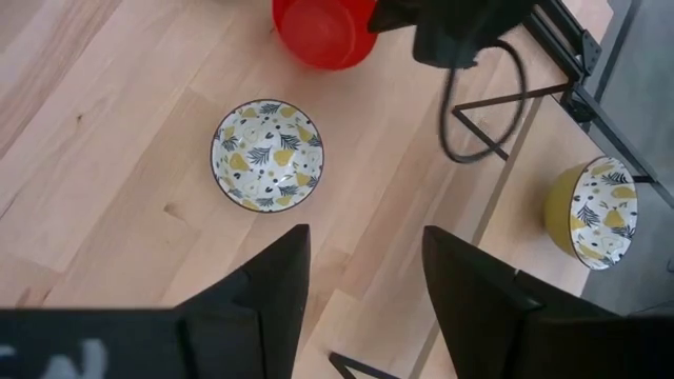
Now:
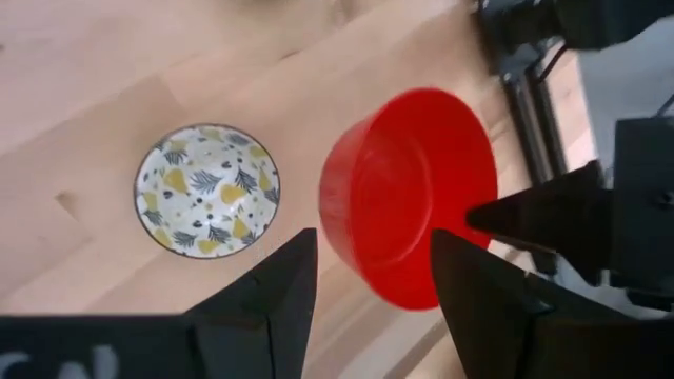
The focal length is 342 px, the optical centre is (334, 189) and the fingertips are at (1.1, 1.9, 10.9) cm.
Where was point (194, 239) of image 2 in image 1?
[272, 200]
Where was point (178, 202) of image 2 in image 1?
[247, 179]
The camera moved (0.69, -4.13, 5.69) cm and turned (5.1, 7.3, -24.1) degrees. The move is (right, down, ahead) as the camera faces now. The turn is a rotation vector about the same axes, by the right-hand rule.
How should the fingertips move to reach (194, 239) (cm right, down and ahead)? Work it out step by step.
Same point in image 1: (272, 200)
Lens distortion: small
Without the rotation = (272, 200) rotated by (-5.1, -7.3, 24.1) degrees = (221, 194)
Parallax in y = 194 - 239 = -45 px
Pixels from centre = 194 - 189 = 5 px
Depth = (focal length * move down - pixels from centre * move ahead) / parallax = (342 * (-4.13) - 5 * 5.69) / (-45) = (-1412.46 - 28.45) / (-45) = -1440.91 / (-45) = 32.0 cm
Right of the camera = (x - centre x) * depth / focal length = (194 - 334) * 32.0 / 342 = -13.1 cm
Down from the camera = (y - centre y) * depth / focal length = (239 - 189) * 32.0 / 342 = 4.7 cm
From the fingertips = (right, down, depth) - fingertips = (-13.1, 4.7, 32.0) - (1.1, 1.9, 10.9) = (-14.2, 2.8, 21.1) cm
If I closed now, would that point be between the fingertips? no
